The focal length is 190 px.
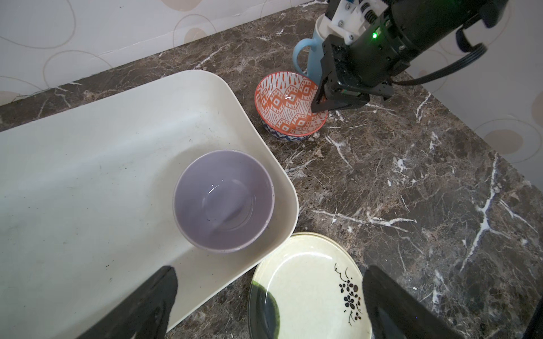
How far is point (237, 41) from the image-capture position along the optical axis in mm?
421

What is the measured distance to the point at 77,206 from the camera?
10.02 inches

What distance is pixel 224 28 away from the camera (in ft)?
1.455

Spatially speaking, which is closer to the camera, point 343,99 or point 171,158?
point 343,99

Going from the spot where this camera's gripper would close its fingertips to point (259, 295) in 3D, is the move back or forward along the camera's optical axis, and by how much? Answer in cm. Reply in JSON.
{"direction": "forward", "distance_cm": 13.5}

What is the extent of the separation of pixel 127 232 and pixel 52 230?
8.9 cm

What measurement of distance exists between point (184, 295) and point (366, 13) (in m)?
0.395

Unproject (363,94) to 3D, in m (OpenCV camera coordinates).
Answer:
(0.120, -0.089, 0.245)

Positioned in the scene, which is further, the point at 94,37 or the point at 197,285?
the point at 94,37

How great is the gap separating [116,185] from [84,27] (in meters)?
0.253

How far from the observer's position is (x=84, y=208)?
25.5 centimetres

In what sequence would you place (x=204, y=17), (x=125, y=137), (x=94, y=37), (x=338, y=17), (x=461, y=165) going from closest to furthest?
(x=338, y=17) < (x=125, y=137) < (x=94, y=37) < (x=461, y=165) < (x=204, y=17)

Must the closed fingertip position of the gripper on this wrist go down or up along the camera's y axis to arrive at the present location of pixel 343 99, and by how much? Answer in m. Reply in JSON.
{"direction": "up", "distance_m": 0.134}

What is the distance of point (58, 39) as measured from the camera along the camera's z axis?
0.301 metres

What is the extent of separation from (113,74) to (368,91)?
42.8 cm

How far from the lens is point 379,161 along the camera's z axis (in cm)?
34.6

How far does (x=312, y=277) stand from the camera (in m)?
0.252

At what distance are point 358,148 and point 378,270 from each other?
297 millimetres

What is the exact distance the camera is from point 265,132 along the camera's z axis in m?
0.340

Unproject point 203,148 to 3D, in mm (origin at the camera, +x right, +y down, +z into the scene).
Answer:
(-107, -30, 307)

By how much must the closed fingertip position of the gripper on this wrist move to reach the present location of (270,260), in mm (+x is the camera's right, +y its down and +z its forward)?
(1, 58, 148)

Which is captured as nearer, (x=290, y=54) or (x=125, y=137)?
(x=125, y=137)

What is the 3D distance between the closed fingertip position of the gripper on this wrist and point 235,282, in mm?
181

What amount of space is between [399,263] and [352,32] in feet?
1.034

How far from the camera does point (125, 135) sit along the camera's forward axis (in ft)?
0.937

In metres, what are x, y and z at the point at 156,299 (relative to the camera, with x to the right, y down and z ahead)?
(-0.047, 0.050, 0.079)

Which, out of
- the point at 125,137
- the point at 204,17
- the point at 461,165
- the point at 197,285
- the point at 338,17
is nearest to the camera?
the point at 197,285
